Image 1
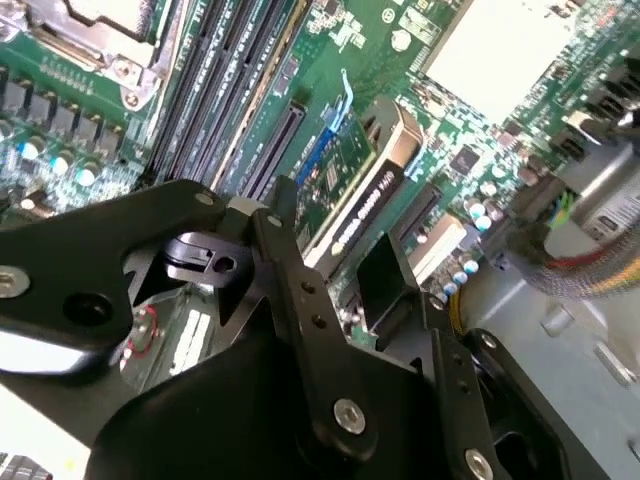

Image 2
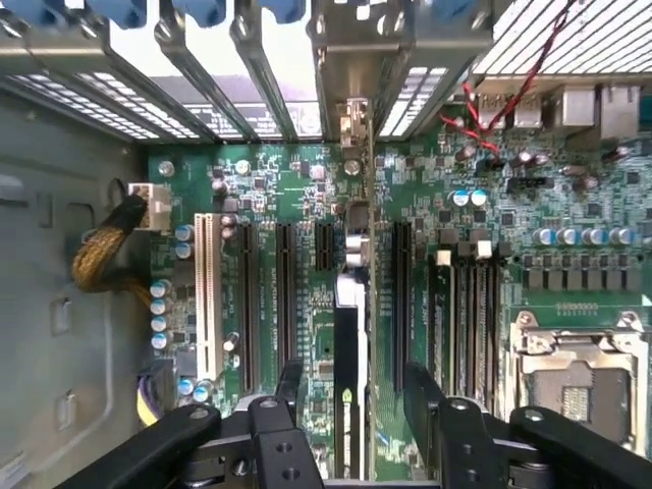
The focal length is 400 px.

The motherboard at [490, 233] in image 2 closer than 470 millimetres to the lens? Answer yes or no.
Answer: Yes
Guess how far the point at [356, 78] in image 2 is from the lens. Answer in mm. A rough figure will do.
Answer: 130 millimetres
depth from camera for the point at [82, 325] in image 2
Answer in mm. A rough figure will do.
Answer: 172 millimetres
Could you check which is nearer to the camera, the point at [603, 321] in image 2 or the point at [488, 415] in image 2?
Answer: The point at [488, 415] in image 2
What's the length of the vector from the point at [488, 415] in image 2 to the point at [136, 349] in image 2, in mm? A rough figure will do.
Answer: 177 millimetres
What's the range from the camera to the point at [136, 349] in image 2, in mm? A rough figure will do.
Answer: 211 millimetres
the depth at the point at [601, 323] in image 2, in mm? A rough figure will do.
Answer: 214 millimetres
